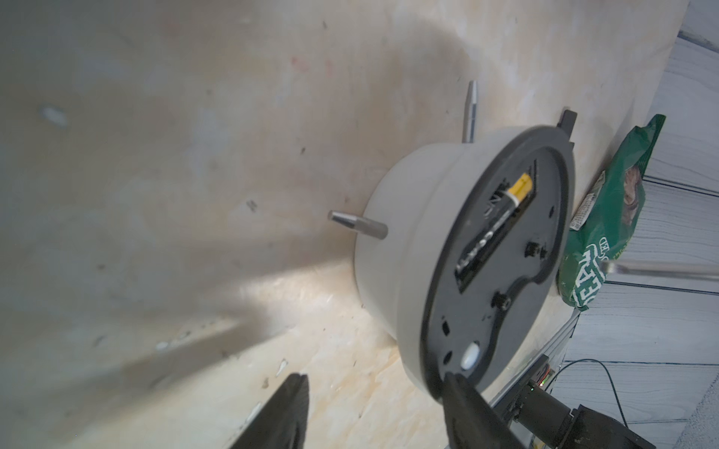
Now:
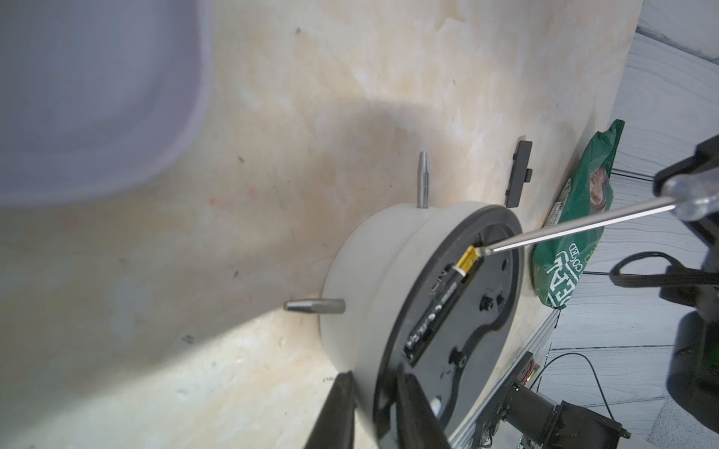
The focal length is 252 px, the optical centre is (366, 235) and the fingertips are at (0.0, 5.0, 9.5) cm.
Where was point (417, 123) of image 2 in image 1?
[479, 52]
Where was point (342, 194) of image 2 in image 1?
[404, 101]
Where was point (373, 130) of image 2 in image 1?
[441, 42]
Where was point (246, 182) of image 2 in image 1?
[326, 51]
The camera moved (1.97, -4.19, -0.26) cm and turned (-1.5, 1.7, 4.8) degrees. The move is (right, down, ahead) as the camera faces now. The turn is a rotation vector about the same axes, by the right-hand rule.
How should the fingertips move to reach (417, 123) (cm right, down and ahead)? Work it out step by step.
In image 1: (479, 52)
Lens distortion: small
With the camera's turn undone = (479, 52) rotated by (1.5, -1.7, -4.8) degrees = (456, 35)
Shift in y = 35 - 123 = -88 px
Pixels from centre = 35 - 235 = -200 px
Depth = (focal length * move down - pixels from centre * move ahead) / shift = (252 * (-4.19) - (-200) * (-0.26)) / (-88) = (-1055.88 - 52) / (-88) = -1107.88 / (-88) = 12.6 cm
Right of the camera: about 2.6 cm
Down from the camera: about -5.3 cm
Offset = (right, down, depth) - fingertips = (2.6, -5.3, 12.6) - (0.0, 5.0, 9.5) = (2.6, -10.3, 3.1) cm
Is that point where the fingertips would close? no
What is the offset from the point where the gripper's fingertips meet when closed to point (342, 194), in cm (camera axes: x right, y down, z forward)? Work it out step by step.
In image 1: (404, 101)
Lens distortion: small
With the camera's turn undone = (404, 101) rotated by (1.5, -1.7, -4.8) degrees = (385, 90)
Shift in y = 90 - 194 = -104 px
Pixels from centre = 90 - 235 = -145 px
Depth = (focal length * move down - pixels from centre * move ahead) / shift = (252 * (-4.19) - (-145) * (-0.26)) / (-104) = (-1055.88 - 37.7) / (-104) = -1093.58 / (-104) = 10.5 cm
Right of the camera = (x - centre x) * depth / focal length = (342 - 366) * 10.5 / 252 = -1.0 cm
Down from the camera = (y - centre y) * depth / focal length = (194 - 235) * 10.5 / 252 = -1.7 cm
Offset = (right, down, depth) - fingertips = (-1.0, -1.7, 10.5) - (0.0, 5.0, 9.5) = (-1.0, -6.7, 1.0) cm
Is that point where the fingertips would close? no
